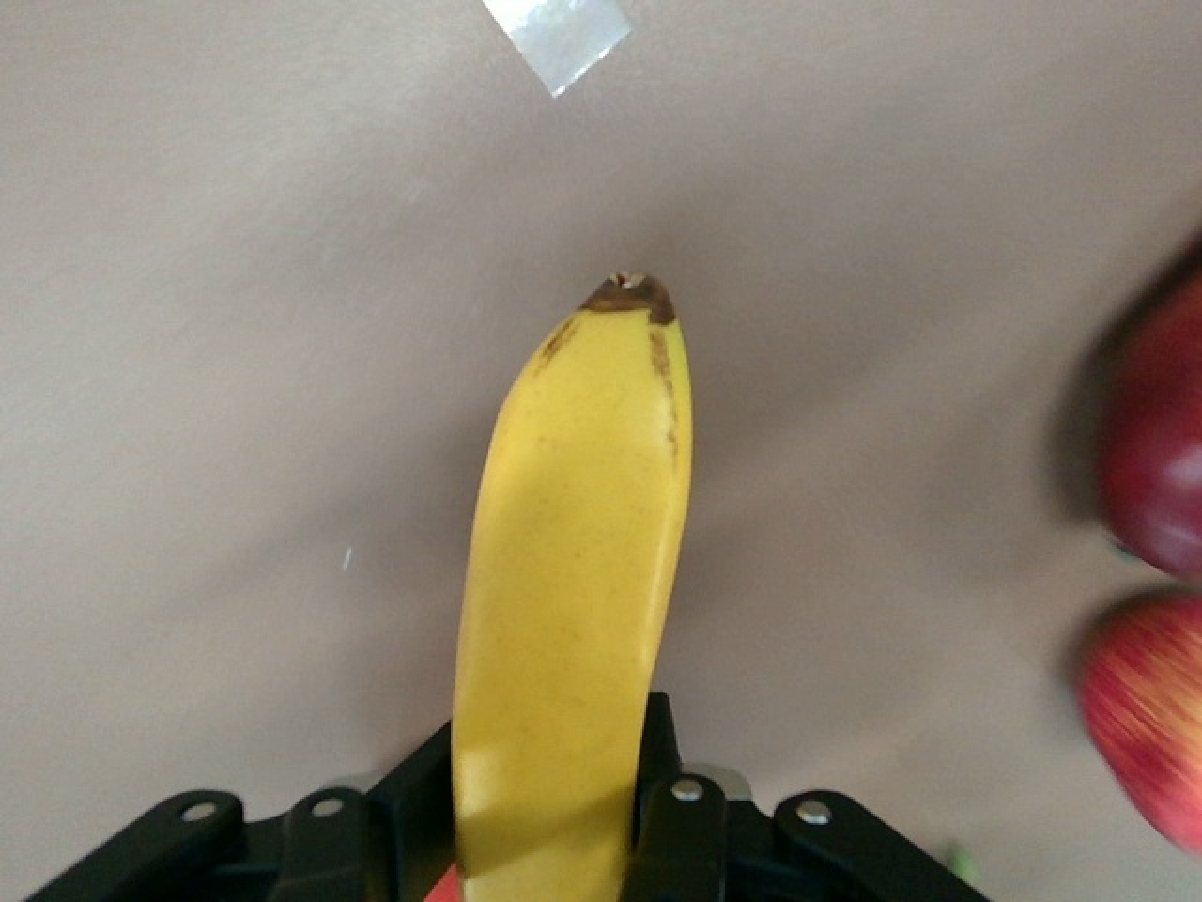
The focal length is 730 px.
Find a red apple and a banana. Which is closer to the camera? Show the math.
Red apple: pixel (1140, 662), depth ≈ 22.7 cm
Banana: pixel (583, 502), depth ≈ 11.3 cm
Compare the depths: 11.3 < 22.7
Closer: banana
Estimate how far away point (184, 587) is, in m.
0.229
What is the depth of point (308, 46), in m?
0.166
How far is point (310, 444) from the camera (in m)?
0.210
